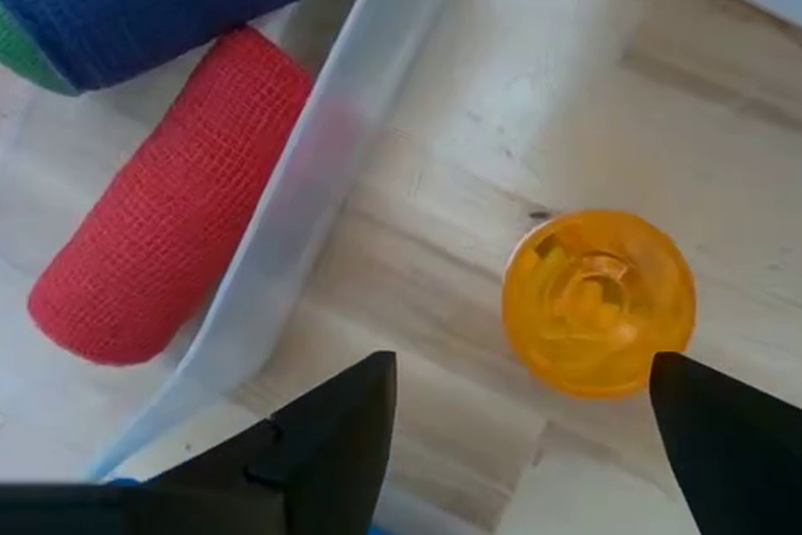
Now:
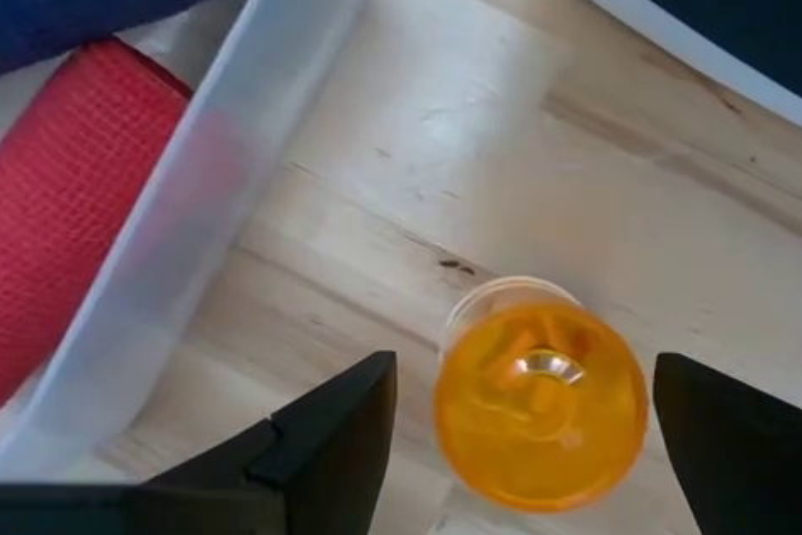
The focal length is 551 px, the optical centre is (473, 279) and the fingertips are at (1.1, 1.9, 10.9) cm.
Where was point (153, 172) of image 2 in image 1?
[290, 137]
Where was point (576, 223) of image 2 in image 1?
[657, 170]
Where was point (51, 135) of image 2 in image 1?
[204, 108]
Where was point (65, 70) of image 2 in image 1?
[213, 54]
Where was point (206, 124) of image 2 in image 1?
[329, 94]
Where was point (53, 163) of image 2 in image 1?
[207, 132]
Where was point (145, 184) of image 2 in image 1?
[283, 148]
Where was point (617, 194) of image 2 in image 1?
[697, 141]
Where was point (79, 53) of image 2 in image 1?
[223, 38]
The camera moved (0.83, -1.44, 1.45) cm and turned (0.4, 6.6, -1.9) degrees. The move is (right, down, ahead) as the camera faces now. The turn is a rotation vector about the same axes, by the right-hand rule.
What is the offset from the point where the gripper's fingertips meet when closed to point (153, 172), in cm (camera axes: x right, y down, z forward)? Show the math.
Same point in image 1: (290, 137)
Lens distortion: small
With the camera's turn undone = (290, 137) rotated by (-0.4, -6.6, 1.9) degrees = (222, 127)
Parallax in x = 222 - 153 = 69 px
Pixels from centre = 222 - 473 = -251 px
Depth = (focal length * move right - pixels from centre * move ahead) / parallax = (551 * 0.83 - (-251) * 1.45) / 69 = (457.33 - (-363.95)) / 69 = 821.28 / 69 = 11.9 cm
Right of the camera = (x - centre x) * depth / focal length = (153 - 473) * 11.9 / 551 = -6.9 cm
Down from the camera = (y - centre y) * depth / focal length = (172 - 279) * 11.9 / 551 = -2.3 cm
Offset = (right, down, depth) - fingertips = (-6.9, -2.3, 11.9) - (1.1, 1.9, 10.9) = (-8.0, -4.2, 1.0) cm
If I closed now, would that point be between the fingertips? no
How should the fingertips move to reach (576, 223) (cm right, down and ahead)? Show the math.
Same point in image 1: (657, 170)
Lens distortion: small
With the camera's turn undone = (657, 170) rotated by (-0.4, -6.6, 1.9) degrees = (592, 182)
Parallax in y = 182 - 223 = -41 px
Pixels from centre = 182 - 279 = -97 px
Depth = (focal length * move down - pixels from centre * move ahead) / parallax = (551 * (-1.44) - (-97) * 1.45) / (-41) = (-793.44 - (-140.65)) / (-41) = -652.79 / (-41) = 15.9 cm
Right of the camera = (x - centre x) * depth / focal length = (576 - 473) * 15.9 / 551 = 3.0 cm
Down from the camera = (y - centre y) * depth / focal length = (223 - 279) * 15.9 / 551 = -1.6 cm
Offset = (right, down, depth) - fingertips = (3.0, -1.6, 15.9) - (1.1, 1.9, 10.9) = (1.9, -3.5, 5.0) cm
If I closed now, would that point be between the fingertips? no
